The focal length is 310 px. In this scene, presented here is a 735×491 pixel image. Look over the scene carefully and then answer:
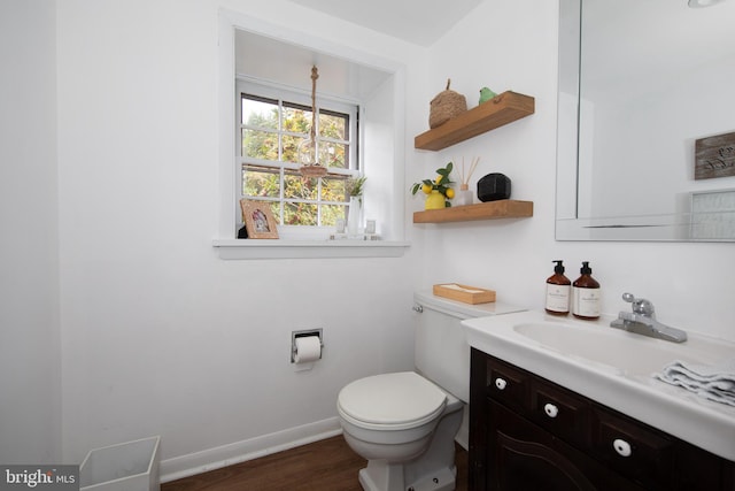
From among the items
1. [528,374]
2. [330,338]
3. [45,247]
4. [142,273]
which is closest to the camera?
[528,374]

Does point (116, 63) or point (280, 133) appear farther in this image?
point (280, 133)

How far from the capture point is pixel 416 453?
1.18 meters

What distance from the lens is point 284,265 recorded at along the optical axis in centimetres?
161

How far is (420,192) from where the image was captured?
1.96m

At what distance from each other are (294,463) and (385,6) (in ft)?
7.74

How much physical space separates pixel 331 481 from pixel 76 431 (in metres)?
1.08

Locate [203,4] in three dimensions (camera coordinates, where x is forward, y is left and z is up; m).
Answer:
(1.42, 0.75, 1.11)

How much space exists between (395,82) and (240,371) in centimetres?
184

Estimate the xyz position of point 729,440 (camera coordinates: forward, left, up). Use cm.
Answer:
(50, -58, -31)

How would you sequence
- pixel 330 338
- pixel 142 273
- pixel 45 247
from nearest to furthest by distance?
pixel 45 247, pixel 142 273, pixel 330 338

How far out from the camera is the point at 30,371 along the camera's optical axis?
1060 mm

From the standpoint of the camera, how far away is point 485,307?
4.42 feet

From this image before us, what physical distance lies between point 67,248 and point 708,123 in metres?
2.22

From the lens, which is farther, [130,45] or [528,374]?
[130,45]

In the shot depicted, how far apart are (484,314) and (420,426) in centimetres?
49

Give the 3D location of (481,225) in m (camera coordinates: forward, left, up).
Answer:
(1.62, -0.60, 0.10)

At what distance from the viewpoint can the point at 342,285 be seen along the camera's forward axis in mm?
1755

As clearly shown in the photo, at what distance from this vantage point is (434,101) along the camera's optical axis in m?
1.69

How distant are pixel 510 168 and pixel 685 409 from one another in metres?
1.13

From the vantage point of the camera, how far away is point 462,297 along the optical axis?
4.70 feet

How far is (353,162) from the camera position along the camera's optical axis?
218cm

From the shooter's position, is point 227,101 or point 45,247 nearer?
point 45,247
